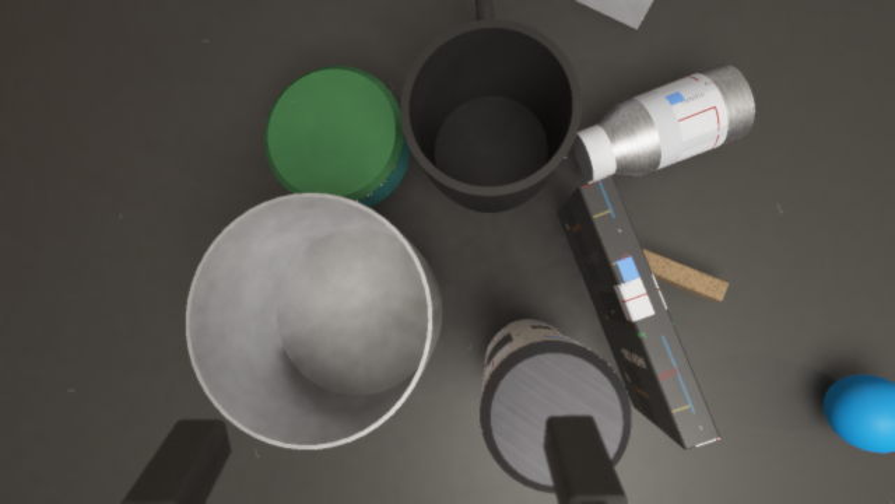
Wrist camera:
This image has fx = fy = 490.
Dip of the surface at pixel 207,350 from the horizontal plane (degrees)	88
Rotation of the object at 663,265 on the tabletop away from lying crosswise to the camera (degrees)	23
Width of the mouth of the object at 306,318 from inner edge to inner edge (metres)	0.11
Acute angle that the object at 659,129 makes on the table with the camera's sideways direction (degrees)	20
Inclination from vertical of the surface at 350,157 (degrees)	90
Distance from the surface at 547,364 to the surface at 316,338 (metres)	0.18
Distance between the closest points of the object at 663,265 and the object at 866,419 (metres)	0.07
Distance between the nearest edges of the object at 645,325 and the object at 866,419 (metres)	0.08
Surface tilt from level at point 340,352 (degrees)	0
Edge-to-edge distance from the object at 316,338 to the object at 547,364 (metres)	0.03
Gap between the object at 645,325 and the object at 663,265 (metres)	0.01
